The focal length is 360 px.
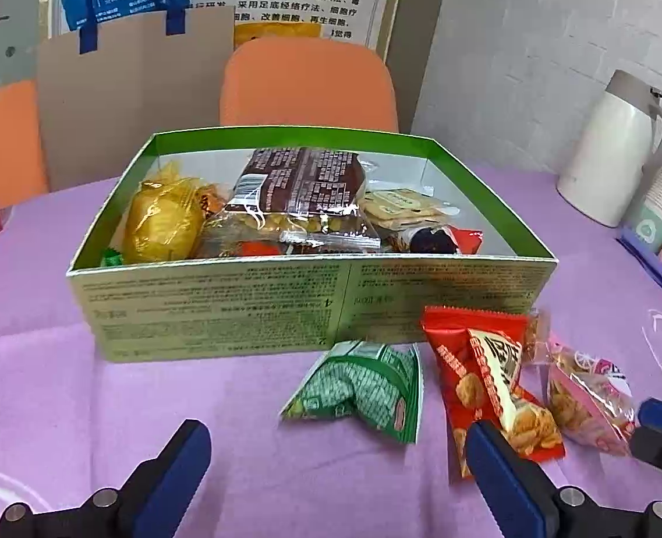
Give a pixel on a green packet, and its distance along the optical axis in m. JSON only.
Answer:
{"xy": [366, 391], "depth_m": 0.144}

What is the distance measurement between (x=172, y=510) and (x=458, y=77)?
40.37 inches

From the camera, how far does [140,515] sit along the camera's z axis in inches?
2.18

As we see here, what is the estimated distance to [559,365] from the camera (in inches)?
6.46

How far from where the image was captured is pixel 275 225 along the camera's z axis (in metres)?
0.20

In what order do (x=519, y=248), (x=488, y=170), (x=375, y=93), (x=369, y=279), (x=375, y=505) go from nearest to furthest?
(x=375, y=505) → (x=369, y=279) → (x=519, y=248) → (x=488, y=170) → (x=375, y=93)

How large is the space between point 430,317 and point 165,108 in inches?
26.21

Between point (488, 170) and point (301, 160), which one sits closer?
point (301, 160)

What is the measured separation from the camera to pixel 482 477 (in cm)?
8.6

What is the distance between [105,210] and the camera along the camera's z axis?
0.581 ft

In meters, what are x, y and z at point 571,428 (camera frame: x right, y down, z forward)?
(0.133, 0.082, 0.150)

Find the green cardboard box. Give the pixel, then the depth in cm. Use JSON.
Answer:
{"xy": [279, 301], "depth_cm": 16.6}

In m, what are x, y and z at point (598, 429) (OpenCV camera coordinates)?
(0.141, 0.078, 0.135)

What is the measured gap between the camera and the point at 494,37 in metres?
0.67

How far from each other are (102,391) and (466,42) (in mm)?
1017

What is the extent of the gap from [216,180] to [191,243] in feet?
0.54

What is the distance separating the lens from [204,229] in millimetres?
190

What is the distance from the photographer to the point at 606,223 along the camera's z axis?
0.44 meters

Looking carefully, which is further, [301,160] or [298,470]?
[301,160]
